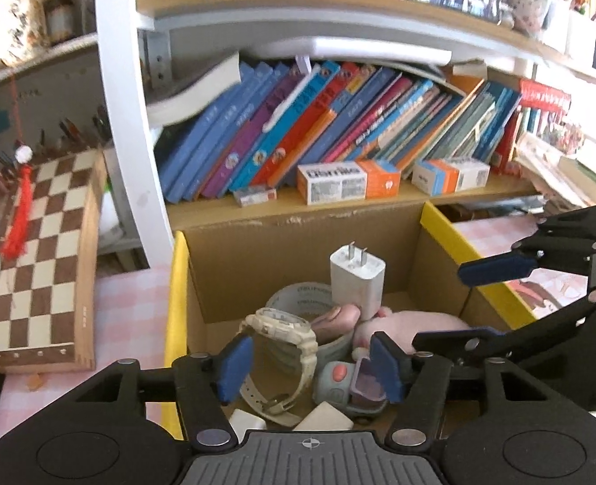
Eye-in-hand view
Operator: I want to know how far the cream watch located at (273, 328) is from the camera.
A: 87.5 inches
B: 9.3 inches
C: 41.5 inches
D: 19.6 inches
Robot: B: 9.3 inches
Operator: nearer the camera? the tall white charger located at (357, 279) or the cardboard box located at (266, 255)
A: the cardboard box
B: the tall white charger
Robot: B: the tall white charger
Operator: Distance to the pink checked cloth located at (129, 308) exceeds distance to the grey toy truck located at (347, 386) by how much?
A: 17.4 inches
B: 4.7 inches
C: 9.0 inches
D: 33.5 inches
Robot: B: 4.7 inches
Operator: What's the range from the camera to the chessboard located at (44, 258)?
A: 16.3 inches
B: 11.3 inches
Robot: B: 11.3 inches
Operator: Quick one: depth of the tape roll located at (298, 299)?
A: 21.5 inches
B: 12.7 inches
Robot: B: 12.7 inches
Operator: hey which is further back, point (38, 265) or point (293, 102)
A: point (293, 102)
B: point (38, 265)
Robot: A: point (293, 102)
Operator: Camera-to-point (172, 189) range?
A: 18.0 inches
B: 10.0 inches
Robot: A: 18.0 inches
